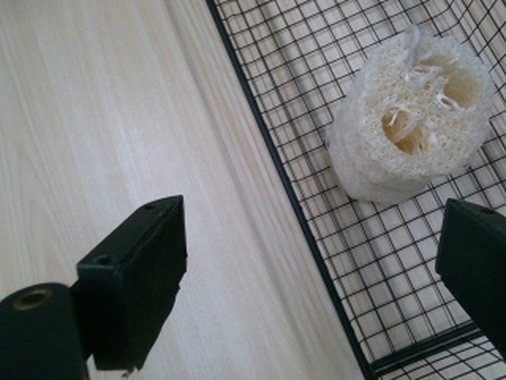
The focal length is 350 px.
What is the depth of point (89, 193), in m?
0.240
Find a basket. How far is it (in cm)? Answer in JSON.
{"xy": [299, 43], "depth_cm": 24.3}
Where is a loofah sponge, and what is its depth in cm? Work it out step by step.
Pixel: (407, 132)
Opposite edges: (354, 80), (465, 164)
Size in pixels = √((465 − 354)² + (164 − 80)²) = 139 px
Real size ≈ 5.9 cm
Distance = focal length × real size ÷ size in pixels = 350 × 5.9 ÷ 139 = 14.9 cm
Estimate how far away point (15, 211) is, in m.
0.244
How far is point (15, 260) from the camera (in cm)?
23.8
